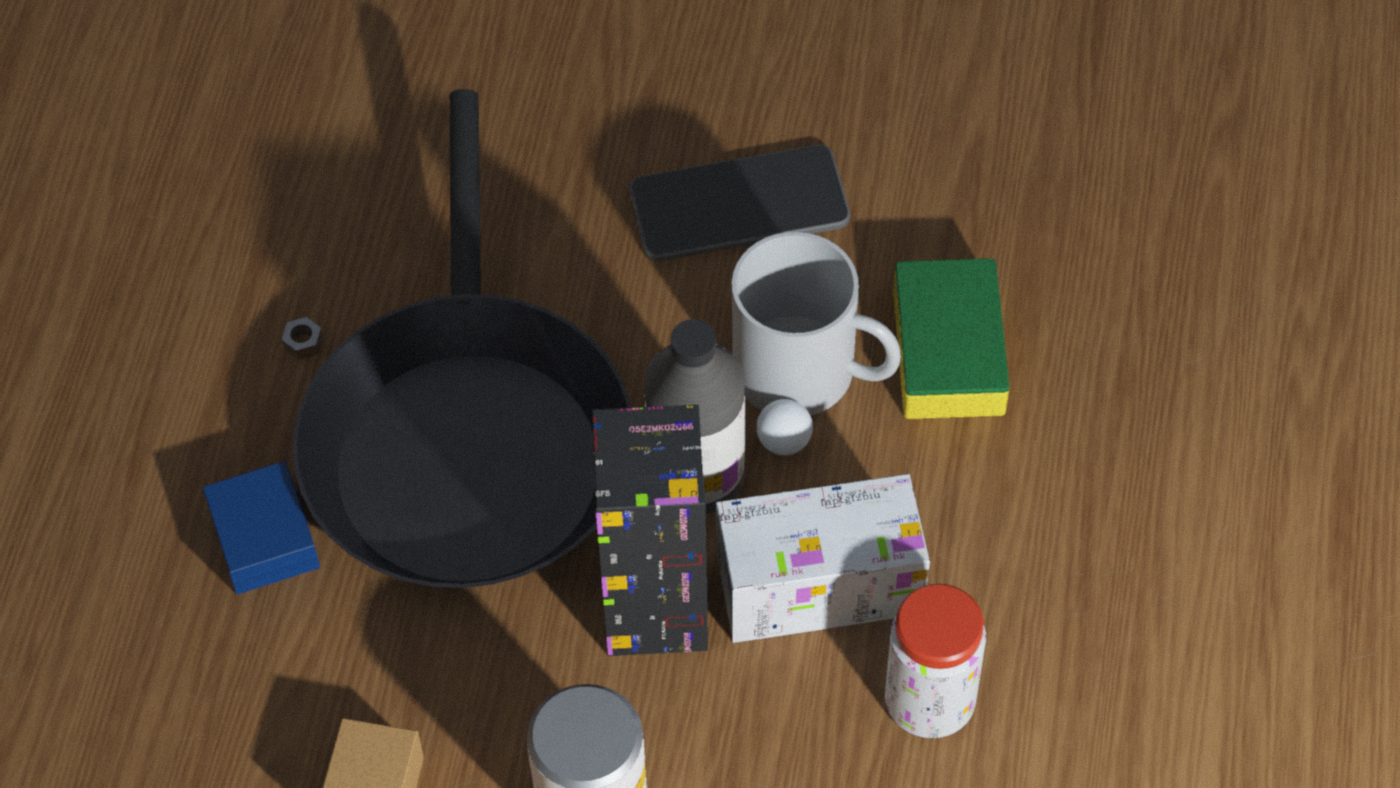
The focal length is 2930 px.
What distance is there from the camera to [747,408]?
2.115 meters

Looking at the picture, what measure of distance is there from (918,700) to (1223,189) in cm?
52.2

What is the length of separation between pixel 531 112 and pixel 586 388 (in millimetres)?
267

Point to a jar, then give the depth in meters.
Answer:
[935, 660], 1.878 meters

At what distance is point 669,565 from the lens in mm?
1904

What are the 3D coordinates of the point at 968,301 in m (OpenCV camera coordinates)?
(0.194, -0.067, 2.116)

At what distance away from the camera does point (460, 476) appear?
2.083 m

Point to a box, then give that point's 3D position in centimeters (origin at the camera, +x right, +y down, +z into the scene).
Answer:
(651,528), at (-3.1, 8.6, 186.1)

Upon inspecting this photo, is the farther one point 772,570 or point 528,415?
point 528,415

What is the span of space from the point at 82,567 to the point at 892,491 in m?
0.571

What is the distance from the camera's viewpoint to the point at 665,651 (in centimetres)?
200.9

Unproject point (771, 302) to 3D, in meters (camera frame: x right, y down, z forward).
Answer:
(0.052, -0.067, 2.131)

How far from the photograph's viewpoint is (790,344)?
2027 mm

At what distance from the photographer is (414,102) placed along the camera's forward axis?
226.4 cm

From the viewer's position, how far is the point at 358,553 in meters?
2.013

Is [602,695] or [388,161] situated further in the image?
[388,161]

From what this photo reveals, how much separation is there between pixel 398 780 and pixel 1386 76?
95.1 cm

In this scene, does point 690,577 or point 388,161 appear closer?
point 690,577

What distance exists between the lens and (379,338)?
210.9cm
